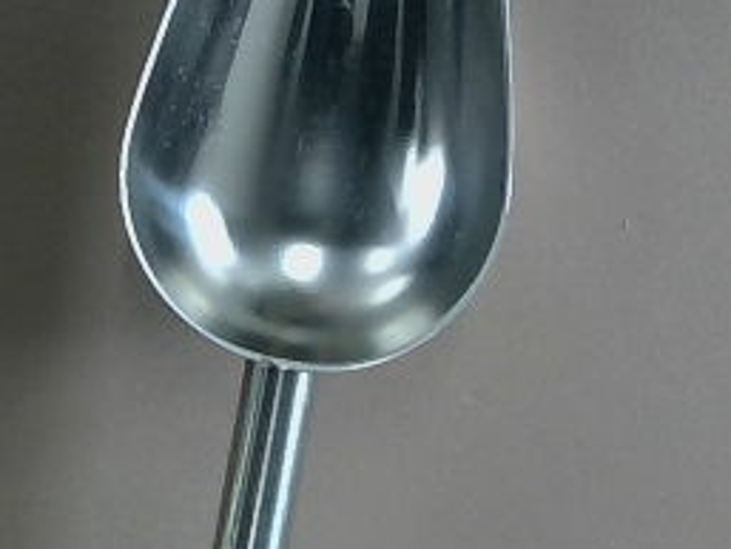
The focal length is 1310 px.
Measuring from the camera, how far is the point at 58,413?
37.9 centimetres

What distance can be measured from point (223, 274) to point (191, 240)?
0.038ft

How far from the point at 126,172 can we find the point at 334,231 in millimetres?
55

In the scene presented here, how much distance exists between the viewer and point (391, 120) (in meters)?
0.339

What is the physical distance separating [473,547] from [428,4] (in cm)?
15.9

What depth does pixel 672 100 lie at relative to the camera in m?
0.375

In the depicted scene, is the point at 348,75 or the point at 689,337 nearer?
the point at 348,75

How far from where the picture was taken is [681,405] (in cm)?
39.0

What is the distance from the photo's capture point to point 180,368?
37.9 centimetres

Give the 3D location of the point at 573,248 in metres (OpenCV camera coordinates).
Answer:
(0.059, -0.008, 0.381)

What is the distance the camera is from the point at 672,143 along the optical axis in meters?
0.377

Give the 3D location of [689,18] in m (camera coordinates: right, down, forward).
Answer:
(0.091, -0.072, 0.371)

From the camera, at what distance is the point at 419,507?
391 millimetres

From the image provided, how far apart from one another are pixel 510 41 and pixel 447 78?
39 millimetres

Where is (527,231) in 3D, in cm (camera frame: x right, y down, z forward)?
(4.6, -1.2, 38.0)

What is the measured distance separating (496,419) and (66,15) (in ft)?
0.551

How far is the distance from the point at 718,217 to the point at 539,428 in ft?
0.258

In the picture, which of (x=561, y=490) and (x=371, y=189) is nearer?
(x=371, y=189)

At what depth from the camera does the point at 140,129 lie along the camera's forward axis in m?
0.326

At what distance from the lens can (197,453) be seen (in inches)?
15.11

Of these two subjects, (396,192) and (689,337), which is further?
(689,337)
